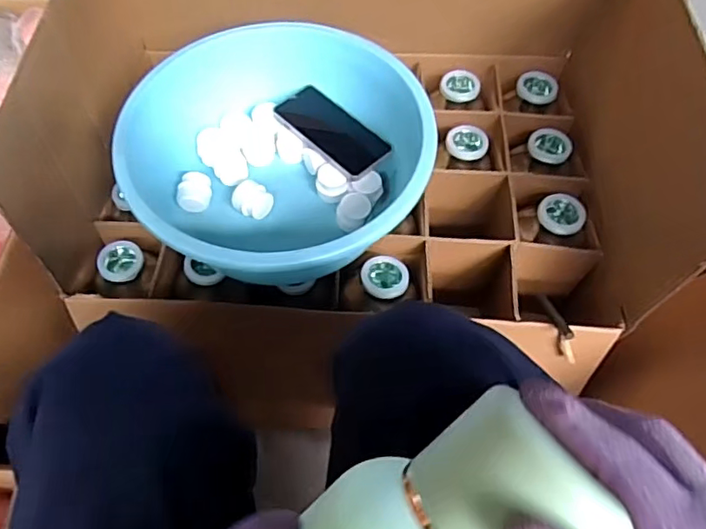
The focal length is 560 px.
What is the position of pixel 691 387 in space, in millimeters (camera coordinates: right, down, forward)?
(360, 132, 639)

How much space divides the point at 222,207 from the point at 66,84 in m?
0.232

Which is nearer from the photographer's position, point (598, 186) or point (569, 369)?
point (569, 369)

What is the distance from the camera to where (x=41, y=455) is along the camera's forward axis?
1.107 ft

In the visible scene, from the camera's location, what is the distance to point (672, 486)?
0.731 feet

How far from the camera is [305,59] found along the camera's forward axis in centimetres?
74.0

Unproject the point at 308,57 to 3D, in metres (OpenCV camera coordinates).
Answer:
(-0.061, -0.275, 0.737)

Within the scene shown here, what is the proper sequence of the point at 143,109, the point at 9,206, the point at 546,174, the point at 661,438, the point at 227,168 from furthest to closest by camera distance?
the point at 546,174, the point at 227,168, the point at 143,109, the point at 9,206, the point at 661,438

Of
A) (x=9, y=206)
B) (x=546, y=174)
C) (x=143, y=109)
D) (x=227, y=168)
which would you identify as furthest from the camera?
(x=546, y=174)

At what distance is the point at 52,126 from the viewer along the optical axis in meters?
0.589

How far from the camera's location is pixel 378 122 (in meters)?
0.722

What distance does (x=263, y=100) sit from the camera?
2.542ft

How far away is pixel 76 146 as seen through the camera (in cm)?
64.7

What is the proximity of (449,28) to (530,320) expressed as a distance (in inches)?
19.95

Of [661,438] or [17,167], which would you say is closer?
[661,438]

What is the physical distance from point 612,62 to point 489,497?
0.684 meters

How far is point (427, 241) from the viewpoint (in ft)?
2.334

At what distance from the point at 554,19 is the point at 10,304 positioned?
0.817 meters

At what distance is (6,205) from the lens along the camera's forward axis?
0.505 m

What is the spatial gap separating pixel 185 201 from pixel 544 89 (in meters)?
0.555

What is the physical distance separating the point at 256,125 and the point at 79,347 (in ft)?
1.541

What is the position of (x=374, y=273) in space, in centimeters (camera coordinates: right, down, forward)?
(2.5, 1.1, 69.0)

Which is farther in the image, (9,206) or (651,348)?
(651,348)
